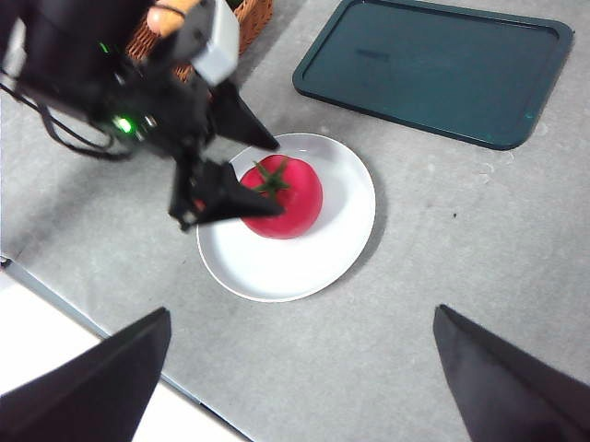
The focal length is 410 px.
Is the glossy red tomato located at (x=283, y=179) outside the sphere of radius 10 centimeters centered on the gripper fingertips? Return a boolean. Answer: true
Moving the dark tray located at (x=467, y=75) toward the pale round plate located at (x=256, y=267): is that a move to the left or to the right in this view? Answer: left
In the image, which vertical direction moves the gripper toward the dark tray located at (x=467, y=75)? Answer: up
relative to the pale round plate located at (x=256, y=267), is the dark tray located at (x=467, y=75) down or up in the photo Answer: up
